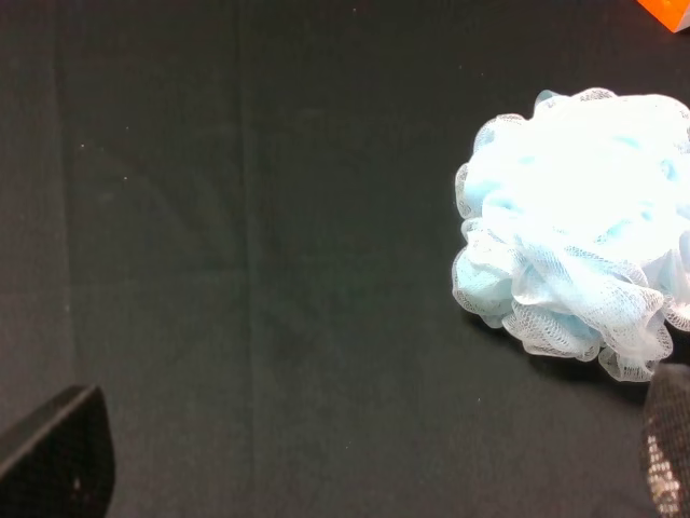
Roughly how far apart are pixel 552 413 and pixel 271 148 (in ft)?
0.773

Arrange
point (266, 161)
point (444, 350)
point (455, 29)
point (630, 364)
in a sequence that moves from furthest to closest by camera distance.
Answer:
point (455, 29)
point (266, 161)
point (444, 350)
point (630, 364)

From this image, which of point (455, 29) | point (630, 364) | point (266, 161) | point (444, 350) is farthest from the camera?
point (455, 29)

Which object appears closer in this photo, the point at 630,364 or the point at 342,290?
the point at 630,364

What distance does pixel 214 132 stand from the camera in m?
0.433

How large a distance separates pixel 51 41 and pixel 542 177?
359 millimetres

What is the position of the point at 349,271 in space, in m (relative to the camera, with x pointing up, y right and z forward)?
(-0.005, -0.001, 0.383)

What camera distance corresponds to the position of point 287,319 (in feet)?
1.199

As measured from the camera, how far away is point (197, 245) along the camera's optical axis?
0.388 m

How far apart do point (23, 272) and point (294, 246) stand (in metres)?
0.153

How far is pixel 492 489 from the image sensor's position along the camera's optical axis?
32.4cm

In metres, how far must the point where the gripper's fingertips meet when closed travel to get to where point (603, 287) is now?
0.206

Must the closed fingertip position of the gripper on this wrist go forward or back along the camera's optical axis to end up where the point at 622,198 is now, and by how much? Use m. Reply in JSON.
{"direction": "forward", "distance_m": 0.175}

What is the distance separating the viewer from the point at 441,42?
0.486 meters

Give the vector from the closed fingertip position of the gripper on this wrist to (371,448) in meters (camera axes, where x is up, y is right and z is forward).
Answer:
(-0.064, 0.007, 0.208)

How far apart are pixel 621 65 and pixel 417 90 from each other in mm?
153

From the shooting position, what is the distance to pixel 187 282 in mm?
375

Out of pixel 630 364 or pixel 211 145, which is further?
pixel 211 145

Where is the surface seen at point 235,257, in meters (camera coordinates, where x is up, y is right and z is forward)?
(0.003, -0.068, 0.385)

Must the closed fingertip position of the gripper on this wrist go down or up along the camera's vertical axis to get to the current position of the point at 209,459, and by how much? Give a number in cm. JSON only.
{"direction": "down", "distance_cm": 6.7}

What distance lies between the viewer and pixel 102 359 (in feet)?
1.145

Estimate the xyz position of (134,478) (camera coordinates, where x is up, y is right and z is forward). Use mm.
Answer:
(-104, -105, 319)

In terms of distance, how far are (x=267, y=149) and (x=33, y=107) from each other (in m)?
0.157

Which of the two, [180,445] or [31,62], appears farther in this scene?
[31,62]

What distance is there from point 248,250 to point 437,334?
0.396ft

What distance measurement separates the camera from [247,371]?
1.145ft

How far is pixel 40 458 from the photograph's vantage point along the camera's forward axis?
98mm
